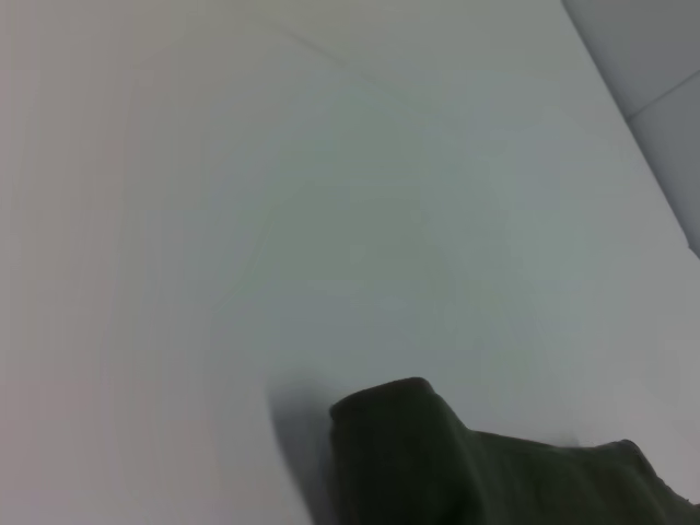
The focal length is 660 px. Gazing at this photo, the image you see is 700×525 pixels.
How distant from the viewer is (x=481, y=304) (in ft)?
1.06

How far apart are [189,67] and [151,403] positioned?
0.465 feet

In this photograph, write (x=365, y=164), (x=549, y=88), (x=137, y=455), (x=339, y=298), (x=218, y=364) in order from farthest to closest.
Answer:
1. (x=549, y=88)
2. (x=365, y=164)
3. (x=339, y=298)
4. (x=218, y=364)
5. (x=137, y=455)

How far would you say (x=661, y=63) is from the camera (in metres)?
0.80

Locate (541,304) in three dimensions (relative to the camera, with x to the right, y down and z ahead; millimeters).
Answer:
(110, 21, 370)

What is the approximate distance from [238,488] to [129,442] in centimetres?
3.3

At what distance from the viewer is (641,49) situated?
817 millimetres

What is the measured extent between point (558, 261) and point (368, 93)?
164 millimetres

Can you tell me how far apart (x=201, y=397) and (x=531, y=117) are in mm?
430

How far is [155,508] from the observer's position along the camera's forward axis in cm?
16.0

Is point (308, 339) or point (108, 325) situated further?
point (308, 339)

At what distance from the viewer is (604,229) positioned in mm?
522

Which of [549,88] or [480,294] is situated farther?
[549,88]

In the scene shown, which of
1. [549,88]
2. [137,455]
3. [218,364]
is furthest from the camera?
[549,88]

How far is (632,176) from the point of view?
682 millimetres

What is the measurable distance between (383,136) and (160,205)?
16.0 cm

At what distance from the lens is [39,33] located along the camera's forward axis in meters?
0.21

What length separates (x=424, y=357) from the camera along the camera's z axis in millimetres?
268

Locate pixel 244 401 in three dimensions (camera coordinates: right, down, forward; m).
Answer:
(-0.028, 0.039, 0.194)

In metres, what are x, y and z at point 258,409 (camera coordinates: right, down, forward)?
(-0.025, 0.042, 0.196)

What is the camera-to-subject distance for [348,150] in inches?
12.19

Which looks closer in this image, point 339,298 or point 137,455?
point 137,455

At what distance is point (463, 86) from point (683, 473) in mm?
278
